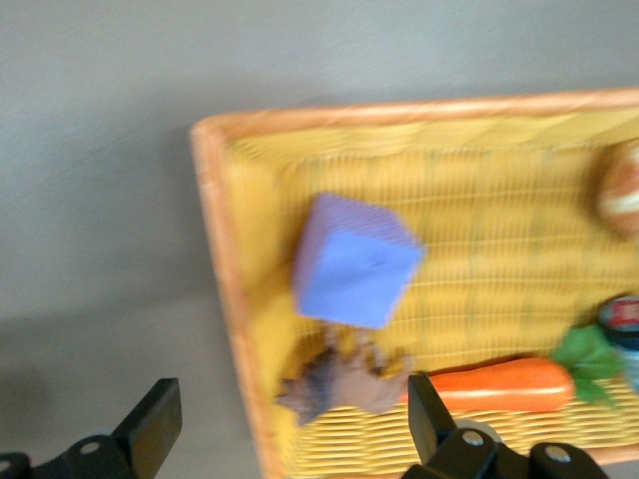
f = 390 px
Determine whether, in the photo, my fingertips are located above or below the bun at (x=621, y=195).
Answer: In the photo, the fingertips are below the bun at (x=621, y=195).
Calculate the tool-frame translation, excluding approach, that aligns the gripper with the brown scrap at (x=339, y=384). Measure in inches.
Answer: Move 1.0in right and 2.2in down.
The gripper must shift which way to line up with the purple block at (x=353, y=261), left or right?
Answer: Easy: right.
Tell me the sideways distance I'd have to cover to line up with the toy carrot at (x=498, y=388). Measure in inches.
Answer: That's 6.3in right.
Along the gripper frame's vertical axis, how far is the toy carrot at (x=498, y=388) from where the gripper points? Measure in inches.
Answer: Move 3.2in down.
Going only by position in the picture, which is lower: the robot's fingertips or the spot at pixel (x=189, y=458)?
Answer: In the picture, the spot at pixel (x=189, y=458) appears lower than the robot's fingertips.
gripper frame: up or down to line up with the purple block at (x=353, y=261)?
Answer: Shift up.
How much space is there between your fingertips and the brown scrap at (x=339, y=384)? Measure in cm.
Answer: The gap is 12.4cm.
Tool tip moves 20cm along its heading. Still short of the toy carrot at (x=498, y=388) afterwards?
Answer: no
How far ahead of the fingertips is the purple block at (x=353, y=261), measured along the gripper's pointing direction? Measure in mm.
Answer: 68mm in the pointing direction.
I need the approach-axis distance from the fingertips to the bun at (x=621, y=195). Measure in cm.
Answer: Estimated 10.5cm.
